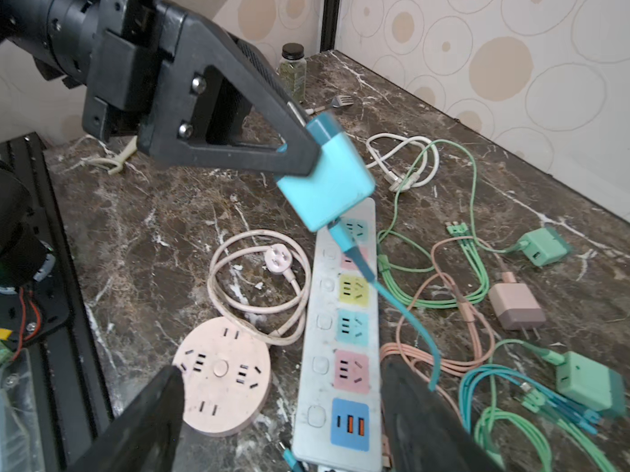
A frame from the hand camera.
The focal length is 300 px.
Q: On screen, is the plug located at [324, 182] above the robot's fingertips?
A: Yes.
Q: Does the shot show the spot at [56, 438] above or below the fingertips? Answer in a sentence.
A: In the shot, the spot at [56, 438] is below the fingertips.
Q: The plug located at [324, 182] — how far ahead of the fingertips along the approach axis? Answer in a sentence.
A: Along the tool axis, the plug located at [324, 182] sits beyond the tool tip by 7.6 centimeters.
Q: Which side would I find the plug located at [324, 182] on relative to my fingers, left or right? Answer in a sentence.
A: In the photo, the plug located at [324, 182] is found to the right of the gripper.
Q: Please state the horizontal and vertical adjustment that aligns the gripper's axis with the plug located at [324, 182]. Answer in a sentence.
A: The alignment correction needed for the plug located at [324, 182] in the end effector's frame is 2.2 centimeters to the right and 3.0 centimeters up.
